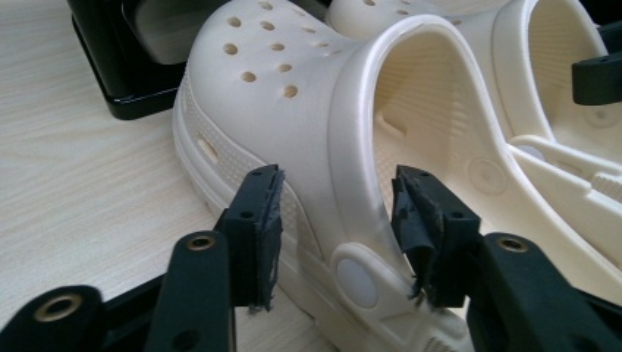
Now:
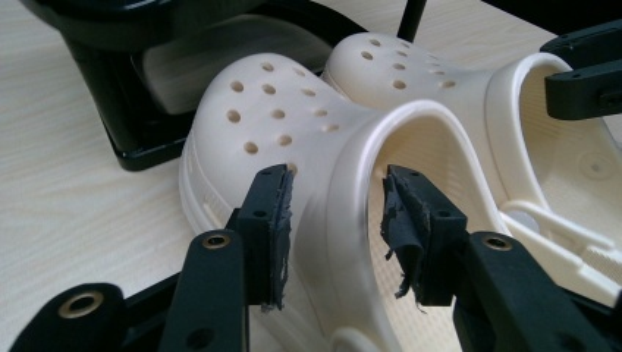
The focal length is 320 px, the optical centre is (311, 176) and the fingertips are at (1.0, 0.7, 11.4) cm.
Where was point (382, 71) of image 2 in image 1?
[384, 16]
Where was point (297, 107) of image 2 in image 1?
[296, 41]
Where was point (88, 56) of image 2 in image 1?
out of view
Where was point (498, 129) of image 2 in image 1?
[505, 61]
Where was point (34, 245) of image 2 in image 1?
[20, 186]
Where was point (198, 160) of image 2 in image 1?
[193, 93]
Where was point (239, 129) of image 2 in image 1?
[237, 60]
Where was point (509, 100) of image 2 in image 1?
[518, 27]
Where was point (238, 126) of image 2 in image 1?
[235, 58]
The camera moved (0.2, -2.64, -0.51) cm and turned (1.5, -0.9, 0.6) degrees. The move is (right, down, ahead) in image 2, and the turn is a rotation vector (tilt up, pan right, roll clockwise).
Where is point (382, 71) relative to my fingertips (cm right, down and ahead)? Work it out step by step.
Match in image 1: (384, 16)
Lens distortion: small
Without the rotation = (384, 16) rotated by (-1.5, 0.9, -0.6) degrees = (387, 25)
Parallax in y = 25 - 71 = -46 px
Pixels from centre = 25 - 176 = -151 px
Depth = (focal length · move down - pixels from centre · move ahead) / parallax = (320 · (-2.64) - (-151) · (-0.51)) / (-46) = (-844.8 - 77.01) / (-46) = -921.81 / (-46) = 20.0 cm
Right of the camera = (x - centre x) · depth / focal length = (382 - 311) · 20.0 / 320 = 4.4 cm
Down from the camera = (y - centre y) · depth / focal length = (71 - 176) · 20.0 / 320 = -6.6 cm
From the fingertips = (right, down, depth) - fingertips = (4.4, -6.6, 20.0) - (1.0, 0.7, 11.4) = (3.4, -7.3, 8.6) cm
If I closed now, would that point be between the fingertips? no
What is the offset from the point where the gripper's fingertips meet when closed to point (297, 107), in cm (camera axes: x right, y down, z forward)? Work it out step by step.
Match in image 1: (296, 41)
Lens distortion: small
Without the rotation = (296, 41) rotated by (-1.5, 0.9, -0.6) degrees = (300, 51)
Parallax in y = 51 - 107 = -56 px
Pixels from centre = 51 - 176 = -125 px
Depth = (focal length · move down - pixels from centre · move ahead) / parallax = (320 · (-2.64) - (-125) · (-0.51)) / (-56) = (-844.8 - 63.75) / (-56) = -908.55 / (-56) = 16.2 cm
Right of the camera = (x - centre x) · depth / focal length = (297 - 311) · 16.2 / 320 = -0.7 cm
Down from the camera = (y - centre y) · depth / focal length = (107 - 176) · 16.2 / 320 = -3.5 cm
From the fingertips = (right, down, depth) - fingertips = (-0.7, -3.5, 16.2) - (1.0, 0.7, 11.4) = (-1.7, -4.2, 4.8) cm
If I closed now, would that point be between the fingertips? no
